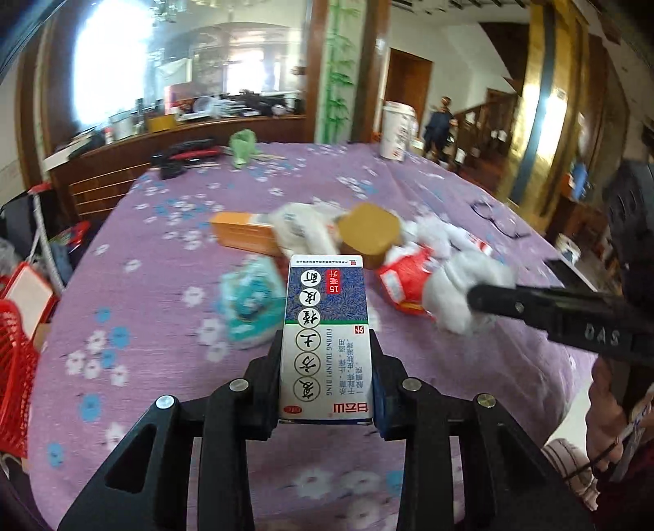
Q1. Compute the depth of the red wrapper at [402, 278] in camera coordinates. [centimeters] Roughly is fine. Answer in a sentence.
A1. The z-distance from the camera to the red wrapper at [402, 278] is 25 centimeters.

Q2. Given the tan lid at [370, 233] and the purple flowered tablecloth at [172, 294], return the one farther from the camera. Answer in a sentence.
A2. Between the tan lid at [370, 233] and the purple flowered tablecloth at [172, 294], the object deeper in the scene is the tan lid.

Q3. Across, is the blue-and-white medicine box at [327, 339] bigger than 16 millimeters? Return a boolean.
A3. true

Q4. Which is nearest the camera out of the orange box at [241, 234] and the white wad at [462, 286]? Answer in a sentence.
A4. Of the two, the orange box at [241, 234] and the white wad at [462, 286], the one nearest the camera is the white wad.

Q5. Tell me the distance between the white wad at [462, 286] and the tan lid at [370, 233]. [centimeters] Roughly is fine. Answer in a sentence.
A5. The Euclidean distance from the white wad at [462, 286] to the tan lid at [370, 233] measures 14 centimeters.

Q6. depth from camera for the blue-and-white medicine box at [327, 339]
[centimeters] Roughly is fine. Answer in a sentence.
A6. From where the picture was taken, the blue-and-white medicine box at [327, 339] is about 10 centimeters away.

